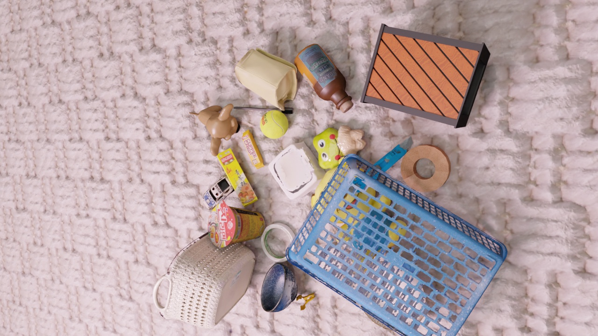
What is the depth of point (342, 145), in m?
0.908
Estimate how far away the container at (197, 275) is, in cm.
102.4
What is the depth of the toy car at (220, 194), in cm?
110.5
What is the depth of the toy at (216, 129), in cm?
104.8
